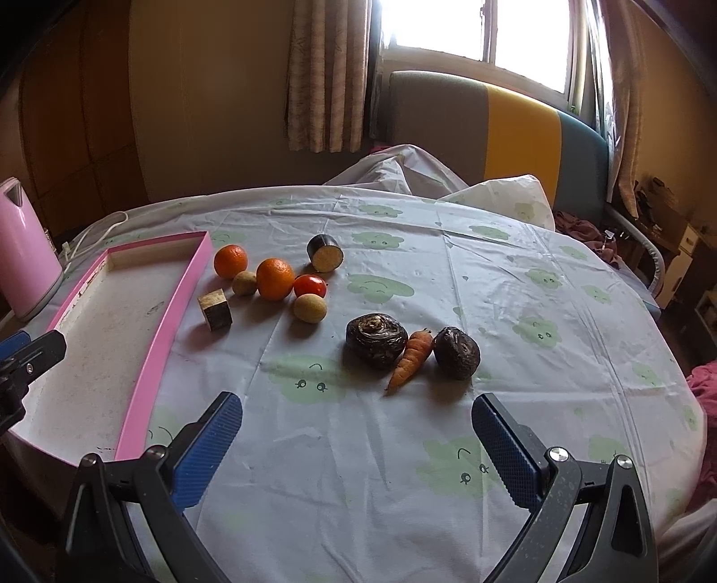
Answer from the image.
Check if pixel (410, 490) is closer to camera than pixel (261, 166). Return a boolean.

True

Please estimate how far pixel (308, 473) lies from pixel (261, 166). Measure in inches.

55 in.

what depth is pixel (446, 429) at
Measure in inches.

7 in.

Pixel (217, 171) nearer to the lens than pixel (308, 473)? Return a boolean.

False

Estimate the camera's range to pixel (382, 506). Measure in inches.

5 in.

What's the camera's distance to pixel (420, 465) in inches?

6 in.

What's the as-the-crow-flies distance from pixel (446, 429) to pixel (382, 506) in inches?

3 in.

